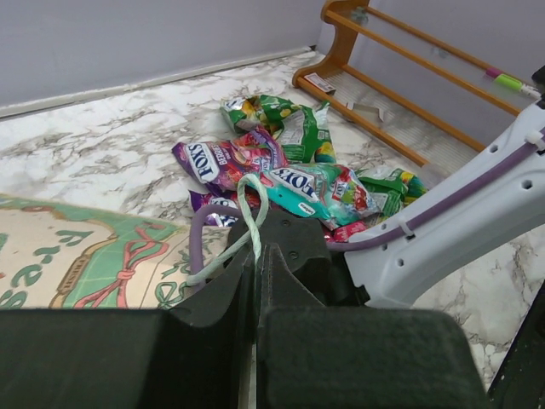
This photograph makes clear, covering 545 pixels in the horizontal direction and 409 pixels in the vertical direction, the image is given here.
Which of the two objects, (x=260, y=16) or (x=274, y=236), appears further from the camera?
(x=260, y=16)

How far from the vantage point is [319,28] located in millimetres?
920

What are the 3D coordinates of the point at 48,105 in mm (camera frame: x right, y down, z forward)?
(-385, -176, 560)

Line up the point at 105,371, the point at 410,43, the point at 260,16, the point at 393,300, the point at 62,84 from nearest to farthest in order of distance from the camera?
the point at 105,371 < the point at 393,300 < the point at 62,84 < the point at 410,43 < the point at 260,16

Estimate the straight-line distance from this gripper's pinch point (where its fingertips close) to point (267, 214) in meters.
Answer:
0.09

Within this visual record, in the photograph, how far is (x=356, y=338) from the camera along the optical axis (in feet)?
0.10

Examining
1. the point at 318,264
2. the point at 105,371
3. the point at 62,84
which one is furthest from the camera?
the point at 62,84

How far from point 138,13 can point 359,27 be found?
401 mm

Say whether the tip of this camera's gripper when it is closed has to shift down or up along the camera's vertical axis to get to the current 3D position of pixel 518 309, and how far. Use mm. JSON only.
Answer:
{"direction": "down", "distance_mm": 117}

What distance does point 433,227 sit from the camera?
9.04 inches

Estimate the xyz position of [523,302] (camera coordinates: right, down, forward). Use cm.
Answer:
(34.2, 12.9, 45.5)

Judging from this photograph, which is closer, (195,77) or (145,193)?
(145,193)

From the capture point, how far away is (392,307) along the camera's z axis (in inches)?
10.00

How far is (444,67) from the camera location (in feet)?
2.08

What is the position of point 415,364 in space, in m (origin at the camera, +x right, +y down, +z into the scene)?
(0.013, 0.014, 0.030)

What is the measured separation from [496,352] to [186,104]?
24.15 inches

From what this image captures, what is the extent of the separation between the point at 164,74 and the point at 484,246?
66.6 centimetres

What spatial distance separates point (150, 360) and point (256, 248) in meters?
0.10

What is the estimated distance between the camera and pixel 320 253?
21.8 centimetres

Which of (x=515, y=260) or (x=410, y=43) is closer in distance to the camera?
(x=515, y=260)

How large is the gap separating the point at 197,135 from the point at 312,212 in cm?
28.4

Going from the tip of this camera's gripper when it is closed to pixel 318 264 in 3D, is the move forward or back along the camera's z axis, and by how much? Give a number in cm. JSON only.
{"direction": "forward", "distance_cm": 7.0}

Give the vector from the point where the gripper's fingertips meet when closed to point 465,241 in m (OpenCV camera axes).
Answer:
(0.133, 0.003, 0.071)

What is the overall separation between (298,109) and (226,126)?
147 millimetres

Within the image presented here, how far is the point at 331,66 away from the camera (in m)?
0.78

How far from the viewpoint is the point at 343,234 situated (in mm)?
438

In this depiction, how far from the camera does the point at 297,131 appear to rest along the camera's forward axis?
52.3 cm
